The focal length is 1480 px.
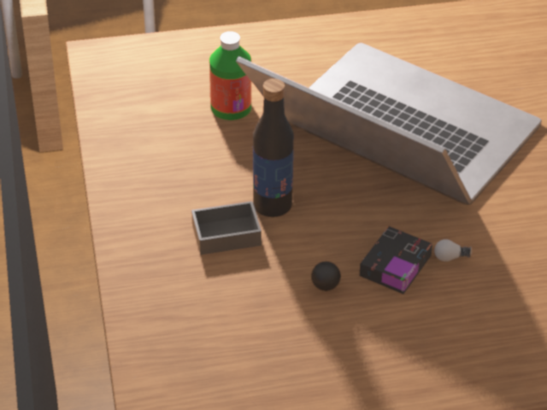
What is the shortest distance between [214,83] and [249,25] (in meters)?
0.260

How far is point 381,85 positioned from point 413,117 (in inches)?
3.71

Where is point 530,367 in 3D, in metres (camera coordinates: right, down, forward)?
(0.351, 0.223, 2.021)

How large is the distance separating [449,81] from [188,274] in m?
0.602

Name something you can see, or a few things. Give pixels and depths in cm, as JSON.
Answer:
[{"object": "tray", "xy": [226, 227], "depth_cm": 221.0}, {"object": "box", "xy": [396, 260], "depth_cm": 212.9}]

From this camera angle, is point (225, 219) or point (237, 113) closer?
point (225, 219)

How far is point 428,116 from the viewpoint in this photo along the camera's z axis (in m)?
2.386

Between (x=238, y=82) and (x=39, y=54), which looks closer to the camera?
(x=238, y=82)

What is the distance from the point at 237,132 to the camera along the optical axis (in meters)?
2.373

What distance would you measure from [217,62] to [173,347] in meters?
0.514

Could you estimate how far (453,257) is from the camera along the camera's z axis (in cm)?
215.3

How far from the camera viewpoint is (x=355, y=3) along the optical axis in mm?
4217

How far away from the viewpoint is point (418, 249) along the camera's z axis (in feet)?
7.037

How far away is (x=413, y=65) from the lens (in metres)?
2.485

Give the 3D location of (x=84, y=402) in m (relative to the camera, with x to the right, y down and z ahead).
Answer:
(-0.404, 0.423, 3.158)

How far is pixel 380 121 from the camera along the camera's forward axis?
209.3 centimetres

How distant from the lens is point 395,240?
215.9 cm

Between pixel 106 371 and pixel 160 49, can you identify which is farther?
pixel 106 371
